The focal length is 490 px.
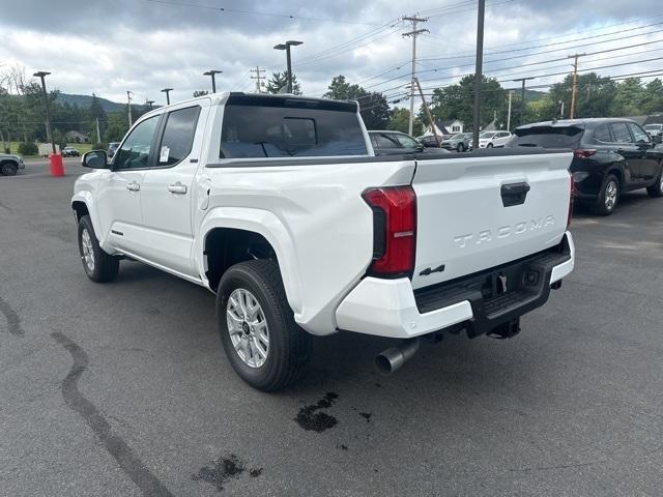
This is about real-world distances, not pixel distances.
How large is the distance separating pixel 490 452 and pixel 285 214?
1680mm

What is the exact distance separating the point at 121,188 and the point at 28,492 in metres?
3.04

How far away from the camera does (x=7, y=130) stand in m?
72.6

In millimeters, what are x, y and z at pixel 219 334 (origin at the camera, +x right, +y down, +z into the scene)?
(-884, 680, 3865)

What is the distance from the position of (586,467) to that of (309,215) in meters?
1.88

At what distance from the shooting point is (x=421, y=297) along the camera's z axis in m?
2.53

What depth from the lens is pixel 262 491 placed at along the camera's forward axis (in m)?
2.32

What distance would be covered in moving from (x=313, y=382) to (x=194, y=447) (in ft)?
3.12

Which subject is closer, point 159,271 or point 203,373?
point 203,373

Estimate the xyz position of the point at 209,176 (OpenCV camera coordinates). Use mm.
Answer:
(-850, -503, 3432)

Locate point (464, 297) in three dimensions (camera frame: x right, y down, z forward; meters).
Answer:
(0.70, 0.26, 2.57)

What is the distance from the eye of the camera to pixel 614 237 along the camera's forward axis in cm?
778

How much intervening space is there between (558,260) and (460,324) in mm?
1206

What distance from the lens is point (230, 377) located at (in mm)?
3449

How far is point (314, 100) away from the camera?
426cm

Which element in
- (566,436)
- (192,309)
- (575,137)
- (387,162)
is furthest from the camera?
(575,137)

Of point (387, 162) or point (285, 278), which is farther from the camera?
point (285, 278)

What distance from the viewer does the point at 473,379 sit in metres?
3.37

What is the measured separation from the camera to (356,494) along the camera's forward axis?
2297 mm

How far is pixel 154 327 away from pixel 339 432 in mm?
2324

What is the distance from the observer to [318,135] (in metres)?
4.29

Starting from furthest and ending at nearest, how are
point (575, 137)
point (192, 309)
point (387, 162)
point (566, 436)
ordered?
point (575, 137)
point (192, 309)
point (566, 436)
point (387, 162)

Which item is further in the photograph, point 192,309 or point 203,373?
point 192,309
